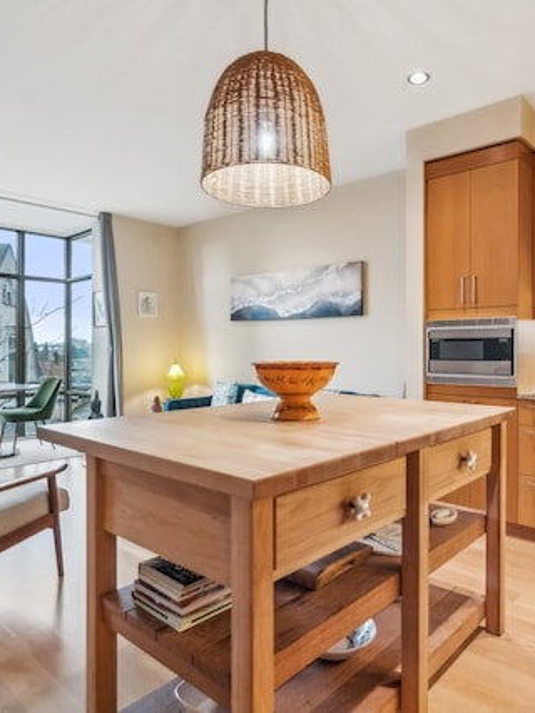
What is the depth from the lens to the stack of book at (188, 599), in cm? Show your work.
Opposite edges: (138, 565), (230, 607)
True span parallel to the image plane ≈ 26.9 cm
Span in the image = √((230 − 138)² + (607 − 565)²) = 101 px
Focal length ≈ 490 px
Distance from the camera = focal length × true span ÷ span in the image = 490 × 26.9 ÷ 101 = 130.5 cm
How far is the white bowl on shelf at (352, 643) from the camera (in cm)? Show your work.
Opposite edges: (323, 660), (375, 621)
True span parallel to the image plane ≈ 21.0 cm
Span in the image = √((375 − 323)² + (660 − 621)²) = 65 px
Distance from the camera = focal length × true span ÷ span in the image = 490 × 21.0 ÷ 65 = 158.3 cm
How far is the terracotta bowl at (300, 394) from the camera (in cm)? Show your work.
Opposite edges: (253, 366), (338, 366)
True span parallel to the image plane ≈ 27.1 cm
Span in the image = 338 − 253 = 85 px
Distance from the camera = focal length × true span ÷ span in the image = 490 × 27.1 ÷ 85 = 156.2 cm
